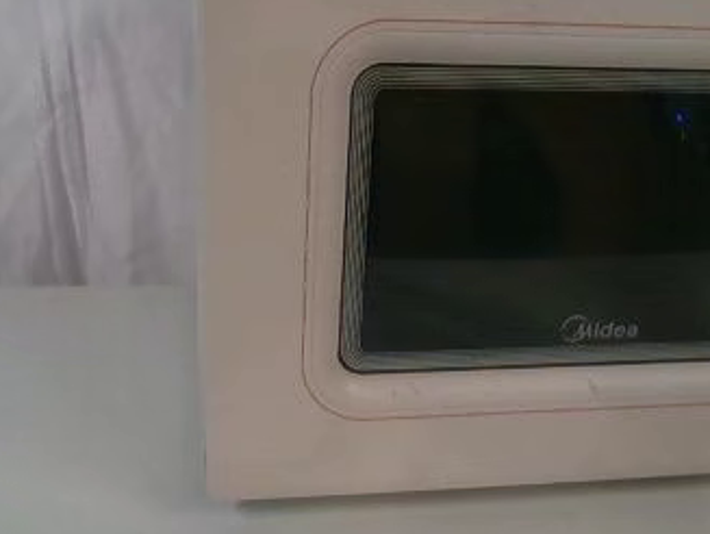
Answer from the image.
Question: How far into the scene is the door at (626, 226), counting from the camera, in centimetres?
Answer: 36.0 centimeters.

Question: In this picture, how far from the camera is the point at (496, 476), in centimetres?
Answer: 38.8 centimeters.

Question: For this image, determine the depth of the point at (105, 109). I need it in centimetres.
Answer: 65.1 centimeters.

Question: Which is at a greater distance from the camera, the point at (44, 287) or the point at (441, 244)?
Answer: The point at (44, 287).

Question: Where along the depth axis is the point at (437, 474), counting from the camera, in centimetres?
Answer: 38.1 centimeters.

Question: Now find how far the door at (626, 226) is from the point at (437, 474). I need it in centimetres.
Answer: 13.4 centimeters.

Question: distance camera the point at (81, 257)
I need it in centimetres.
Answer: 68.8 centimeters.

